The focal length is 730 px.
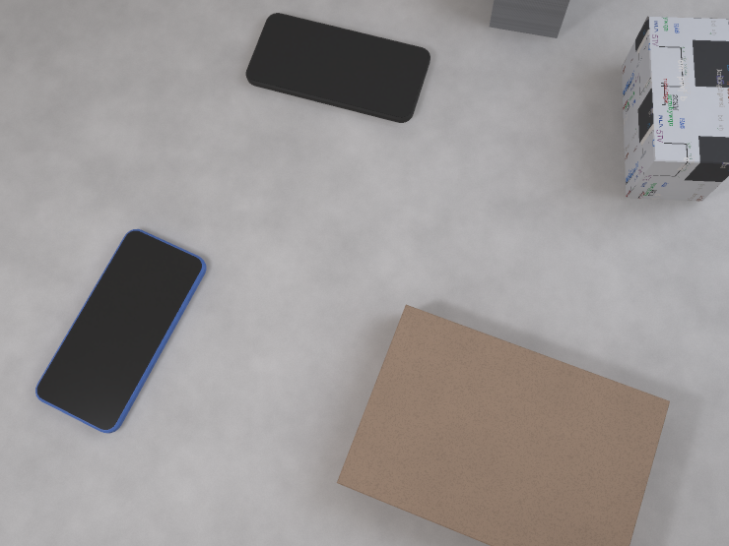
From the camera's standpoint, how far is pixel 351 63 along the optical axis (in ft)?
2.116

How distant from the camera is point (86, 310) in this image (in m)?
0.594

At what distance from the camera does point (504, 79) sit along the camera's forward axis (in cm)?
64.2

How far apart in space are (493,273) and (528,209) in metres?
0.064

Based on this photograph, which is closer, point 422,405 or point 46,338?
point 422,405

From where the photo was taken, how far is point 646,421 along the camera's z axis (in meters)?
0.525

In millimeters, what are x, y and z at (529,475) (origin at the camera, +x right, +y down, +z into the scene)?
(117, 144, 519)

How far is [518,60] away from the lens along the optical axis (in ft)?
2.121

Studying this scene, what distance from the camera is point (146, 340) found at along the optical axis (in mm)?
584

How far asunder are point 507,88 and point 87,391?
431 millimetres

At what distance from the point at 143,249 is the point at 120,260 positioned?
0.066 ft

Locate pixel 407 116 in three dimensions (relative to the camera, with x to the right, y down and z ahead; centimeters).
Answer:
(3.7, -13.4, 62.8)

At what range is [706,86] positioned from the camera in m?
0.550

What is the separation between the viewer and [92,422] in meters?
0.568

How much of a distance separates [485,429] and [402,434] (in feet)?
0.197

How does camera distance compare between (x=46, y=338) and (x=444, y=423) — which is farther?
(x=46, y=338)
